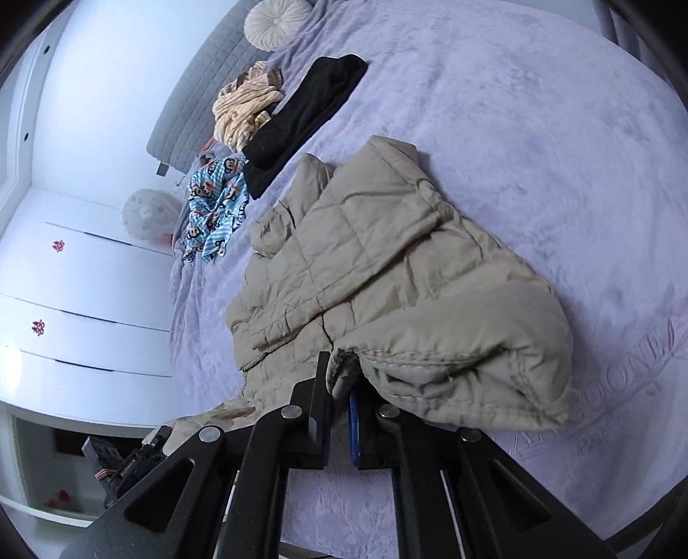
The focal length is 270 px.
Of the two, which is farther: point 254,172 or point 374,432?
point 254,172

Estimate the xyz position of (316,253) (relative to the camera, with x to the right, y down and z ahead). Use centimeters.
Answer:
(-2.9, -6.0, 38.5)

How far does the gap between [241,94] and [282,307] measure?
925mm

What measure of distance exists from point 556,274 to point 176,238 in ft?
5.275

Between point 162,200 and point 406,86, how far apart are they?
2.201m

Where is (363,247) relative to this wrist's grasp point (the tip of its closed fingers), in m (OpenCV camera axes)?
(0.033, -0.097, 0.201)

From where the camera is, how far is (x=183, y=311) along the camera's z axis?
1029 mm

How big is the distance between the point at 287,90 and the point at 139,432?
221.2 cm

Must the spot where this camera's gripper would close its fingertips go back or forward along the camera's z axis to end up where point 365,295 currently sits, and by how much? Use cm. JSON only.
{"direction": "forward", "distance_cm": 20.1}

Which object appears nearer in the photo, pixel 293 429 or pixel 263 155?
pixel 293 429

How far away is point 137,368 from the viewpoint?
1.528 m

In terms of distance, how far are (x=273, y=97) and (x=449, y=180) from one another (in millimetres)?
854

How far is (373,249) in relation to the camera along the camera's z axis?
1.044 feet

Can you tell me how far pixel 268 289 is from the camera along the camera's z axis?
1.553 ft

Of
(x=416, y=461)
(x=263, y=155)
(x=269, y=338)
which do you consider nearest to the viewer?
(x=416, y=461)

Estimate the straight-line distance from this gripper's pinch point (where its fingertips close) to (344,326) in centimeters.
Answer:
21.7

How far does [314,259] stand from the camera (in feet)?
1.272

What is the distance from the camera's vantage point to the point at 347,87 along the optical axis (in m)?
0.493

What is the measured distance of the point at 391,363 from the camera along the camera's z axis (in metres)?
0.091

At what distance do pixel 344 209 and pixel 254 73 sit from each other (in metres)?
1.182

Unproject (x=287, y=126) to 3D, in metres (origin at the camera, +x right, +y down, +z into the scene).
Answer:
(-0.130, -0.455, 0.603)

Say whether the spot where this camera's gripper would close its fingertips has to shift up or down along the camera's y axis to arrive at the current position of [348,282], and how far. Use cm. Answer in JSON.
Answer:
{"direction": "up", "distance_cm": 5.2}

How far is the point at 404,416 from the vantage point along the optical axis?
7.3 cm

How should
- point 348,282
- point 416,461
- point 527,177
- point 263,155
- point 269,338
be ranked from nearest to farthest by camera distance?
point 416,461
point 527,177
point 348,282
point 269,338
point 263,155

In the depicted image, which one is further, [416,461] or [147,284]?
[147,284]

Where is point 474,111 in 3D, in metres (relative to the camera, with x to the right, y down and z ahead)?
(0.191, -0.254, 0.264)

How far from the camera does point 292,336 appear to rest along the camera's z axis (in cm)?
43.1
